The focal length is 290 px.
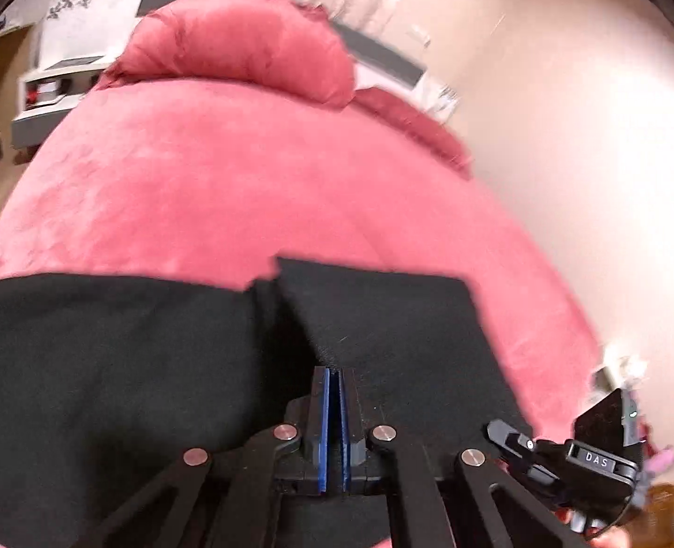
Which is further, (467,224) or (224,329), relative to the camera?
(467,224)

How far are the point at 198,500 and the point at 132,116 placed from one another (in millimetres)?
608

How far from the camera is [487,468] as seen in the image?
54 millimetres

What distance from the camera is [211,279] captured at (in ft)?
0.81

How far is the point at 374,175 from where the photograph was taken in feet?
1.95

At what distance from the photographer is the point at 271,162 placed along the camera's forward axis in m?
0.44

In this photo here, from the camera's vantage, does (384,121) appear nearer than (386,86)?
Yes

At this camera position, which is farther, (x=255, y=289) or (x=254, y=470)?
(x=255, y=289)

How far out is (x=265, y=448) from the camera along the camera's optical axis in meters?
0.06

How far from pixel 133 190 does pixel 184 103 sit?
1.206ft

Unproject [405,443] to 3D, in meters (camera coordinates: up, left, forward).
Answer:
(-0.047, -0.020, 0.068)

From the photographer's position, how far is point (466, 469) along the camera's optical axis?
0.180ft

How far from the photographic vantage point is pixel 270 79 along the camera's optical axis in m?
0.74

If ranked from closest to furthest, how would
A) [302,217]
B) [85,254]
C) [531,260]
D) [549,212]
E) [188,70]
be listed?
[85,254], [302,217], [188,70], [531,260], [549,212]

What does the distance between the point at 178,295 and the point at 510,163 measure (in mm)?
2383

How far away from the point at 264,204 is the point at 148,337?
232mm

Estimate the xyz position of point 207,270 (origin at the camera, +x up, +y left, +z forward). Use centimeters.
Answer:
(0.4, 12.2, 25.0)

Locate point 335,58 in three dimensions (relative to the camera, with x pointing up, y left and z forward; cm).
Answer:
(78.4, 0.0, 81.6)

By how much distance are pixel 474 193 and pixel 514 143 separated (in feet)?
4.43

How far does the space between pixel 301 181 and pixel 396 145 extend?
636mm

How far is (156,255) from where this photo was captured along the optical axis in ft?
0.77

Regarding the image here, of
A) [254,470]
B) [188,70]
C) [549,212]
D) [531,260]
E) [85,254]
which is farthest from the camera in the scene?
[549,212]

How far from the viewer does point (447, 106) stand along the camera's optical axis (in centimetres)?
206.5
